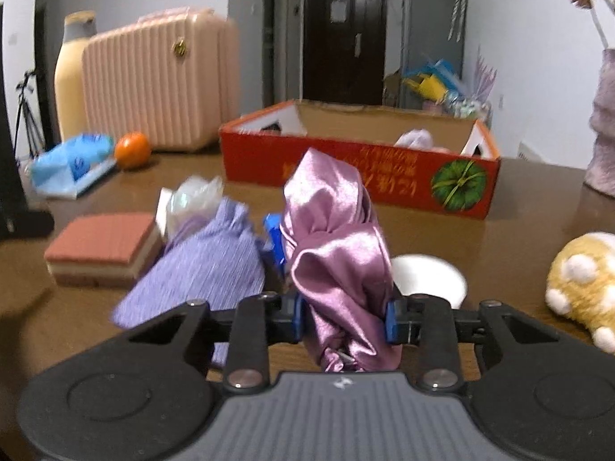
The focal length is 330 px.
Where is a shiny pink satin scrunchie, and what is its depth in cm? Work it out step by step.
Location: (334, 246)
Edges: (291, 272), (387, 251)
Apparent size = √((387 − 291)² + (272 − 251)²) = 98 px
Physical size ≈ 3.3 cm
Depth = focal length × physical size / apparent size = 330 × 3.3 / 98 = 11.1 cm
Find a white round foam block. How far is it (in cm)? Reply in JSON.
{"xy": [416, 274], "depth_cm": 20.8}
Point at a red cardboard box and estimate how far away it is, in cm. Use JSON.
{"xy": [265, 145], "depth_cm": 37.6}
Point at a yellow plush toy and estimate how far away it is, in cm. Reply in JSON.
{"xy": [592, 288], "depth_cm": 17.4}
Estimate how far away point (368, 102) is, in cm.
471.0
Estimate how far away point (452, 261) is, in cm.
27.6
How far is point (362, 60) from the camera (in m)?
4.418
